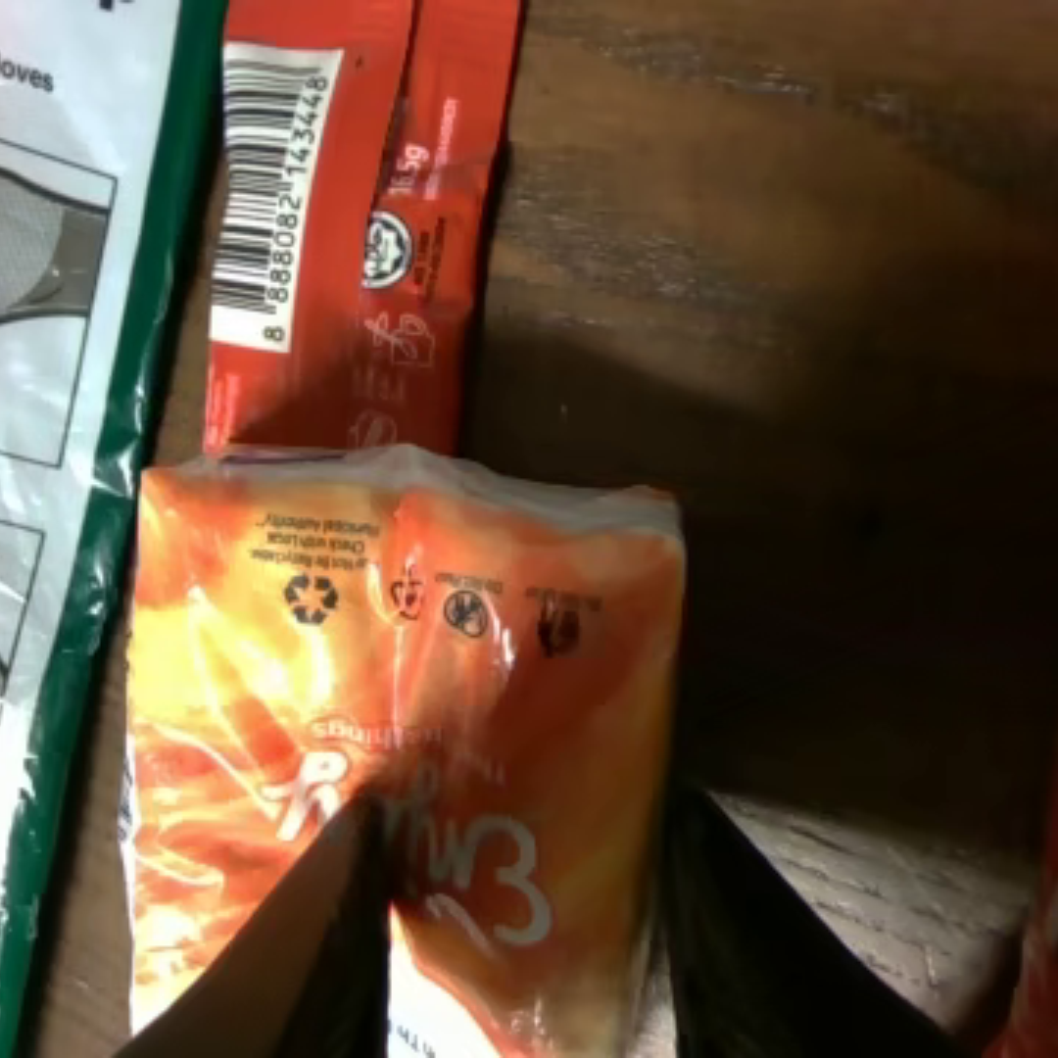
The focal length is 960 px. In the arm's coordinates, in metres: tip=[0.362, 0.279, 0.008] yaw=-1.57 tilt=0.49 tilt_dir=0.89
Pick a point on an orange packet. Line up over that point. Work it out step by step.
Orange packet: at (409, 612)
Where the gripper would land: (500, 874)
Error right in the image ≈ -0.004 m
Error up in the image ≈ 0.028 m
Image right, in the arm's axes = (cos(yaw), sin(yaw)) = (cos(-1.57), sin(-1.57)) = (0.001, -1.000)
Image up, in the arm's axes = (-sin(yaw), cos(yaw)) = (1.000, 0.001)
Move = error right × image right + error up × image up = -0.004 × (0.001, -1.000) + 0.028 × (1.000, 0.001) = (0.028, 0.004) m
New position = tip + move = (0.362, 0.279) + (0.028, 0.004) = (0.390, 0.283) m
Length of the move = √(0.028² + 0.004²) = 0.028 m
Lined up already (within 0.02 m)? 0.028 ≥ 0.02, so no
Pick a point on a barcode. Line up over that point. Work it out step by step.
Barcode: at (280, 83)
Where the gripper would land: (500, 874)
Error right in the image ≈ -0.030 m
Error up in the image ≈ 0.081 m
Image right, in the arm's axes = (cos(yaw), sin(yaw)) = (cos(-1.57), sin(-1.57)) = (0.001, -1.000)
Image up, in the arm's axes = (-sin(yaw), cos(yaw)) = (1.000, 0.001)
Move = error right × image right + error up × image up = -0.030 × (0.001, -1.000) + 0.081 × (1.000, 0.001) = (0.081, 0.030) m
New position = tip + move = (0.362, 0.279) + (0.081, 0.030) = (0.443, 0.309) m
Length of the move = √(0.081² + 0.030²) = 0.086 m
Lined up already (within 0.02 m)? 0.086 ≥ 0.02, so no
